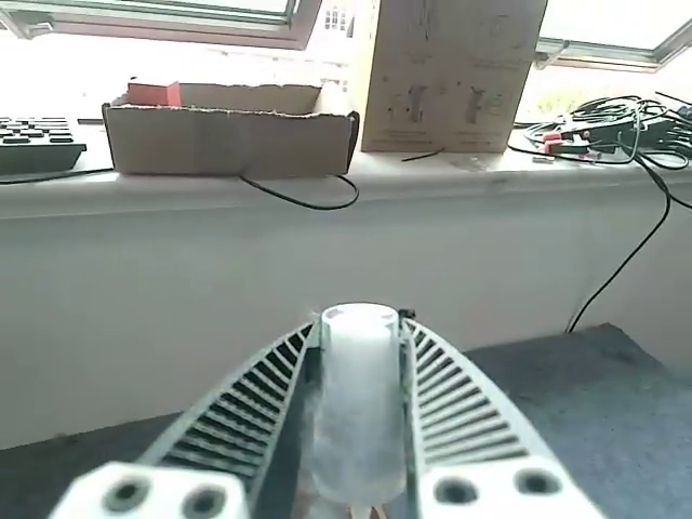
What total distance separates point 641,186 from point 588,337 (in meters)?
0.228

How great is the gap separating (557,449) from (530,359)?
0.503ft

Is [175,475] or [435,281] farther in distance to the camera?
[435,281]

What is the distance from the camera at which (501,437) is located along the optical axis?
8.8 cm

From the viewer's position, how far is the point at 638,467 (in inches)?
19.83

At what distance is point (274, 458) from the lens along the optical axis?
90mm

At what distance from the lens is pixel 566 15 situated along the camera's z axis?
0.789m

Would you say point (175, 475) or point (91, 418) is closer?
point (175, 475)

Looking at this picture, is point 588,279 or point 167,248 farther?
point 588,279

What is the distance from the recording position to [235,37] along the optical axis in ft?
2.107

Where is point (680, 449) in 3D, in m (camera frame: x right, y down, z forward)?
(0.366, 0.208, 0.531)

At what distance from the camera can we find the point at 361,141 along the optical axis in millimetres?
494

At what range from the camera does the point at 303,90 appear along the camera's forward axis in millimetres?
499

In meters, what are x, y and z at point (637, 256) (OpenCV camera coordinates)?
(0.412, -0.003, 0.692)

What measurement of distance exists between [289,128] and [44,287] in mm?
243

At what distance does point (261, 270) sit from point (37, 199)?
0.639 feet

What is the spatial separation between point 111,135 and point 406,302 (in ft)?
1.155

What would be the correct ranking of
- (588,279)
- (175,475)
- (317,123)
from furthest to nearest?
(588,279), (317,123), (175,475)

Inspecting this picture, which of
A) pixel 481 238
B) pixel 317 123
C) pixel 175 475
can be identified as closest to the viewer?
pixel 175 475

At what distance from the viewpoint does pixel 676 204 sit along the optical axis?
0.665 metres

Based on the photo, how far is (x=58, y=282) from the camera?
0.409 metres

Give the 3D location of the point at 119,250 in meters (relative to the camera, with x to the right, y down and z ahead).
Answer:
(-0.192, -0.007, 0.416)

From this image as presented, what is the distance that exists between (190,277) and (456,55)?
0.331 m
